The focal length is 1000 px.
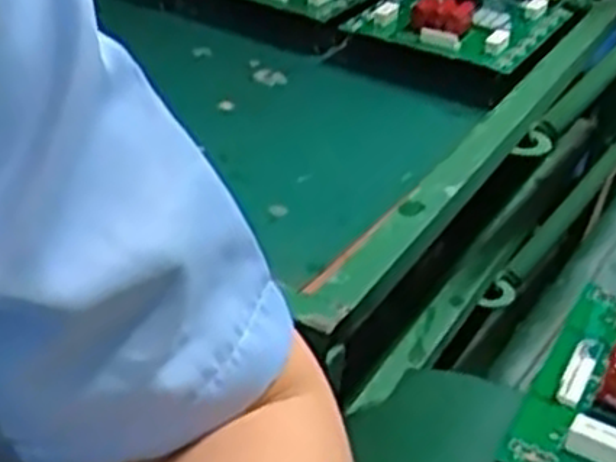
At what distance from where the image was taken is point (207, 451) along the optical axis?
11.49 inches

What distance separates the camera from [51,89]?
0.246 meters

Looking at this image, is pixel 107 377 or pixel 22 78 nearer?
pixel 22 78

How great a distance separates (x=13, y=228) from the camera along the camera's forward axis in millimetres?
235

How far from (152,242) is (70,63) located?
52 mm

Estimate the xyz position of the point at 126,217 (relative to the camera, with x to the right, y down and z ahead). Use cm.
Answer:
(-4.8, -0.3, 26.3)

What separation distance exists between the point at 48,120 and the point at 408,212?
11.64 inches

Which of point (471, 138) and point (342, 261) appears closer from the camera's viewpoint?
point (342, 261)

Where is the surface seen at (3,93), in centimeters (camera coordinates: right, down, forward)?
(-7.2, -3.3, 23.7)

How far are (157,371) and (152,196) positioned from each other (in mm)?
49

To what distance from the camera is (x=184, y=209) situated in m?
0.284

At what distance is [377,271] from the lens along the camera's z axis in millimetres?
468

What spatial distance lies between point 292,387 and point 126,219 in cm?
9.3

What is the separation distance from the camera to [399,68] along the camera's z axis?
70.2 cm

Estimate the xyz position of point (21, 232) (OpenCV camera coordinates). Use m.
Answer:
(-0.068, 0.000, 0.236)

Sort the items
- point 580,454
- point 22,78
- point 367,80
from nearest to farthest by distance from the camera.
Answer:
1. point 22,78
2. point 580,454
3. point 367,80

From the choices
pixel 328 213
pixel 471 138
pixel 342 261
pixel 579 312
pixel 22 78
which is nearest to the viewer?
pixel 22 78

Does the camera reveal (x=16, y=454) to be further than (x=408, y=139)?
No

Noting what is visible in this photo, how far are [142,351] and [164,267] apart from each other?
0.083 ft

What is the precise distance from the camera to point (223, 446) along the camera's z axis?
11.49 inches

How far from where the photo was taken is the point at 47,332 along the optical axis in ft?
0.806

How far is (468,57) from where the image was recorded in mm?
650

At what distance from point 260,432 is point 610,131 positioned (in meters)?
0.627
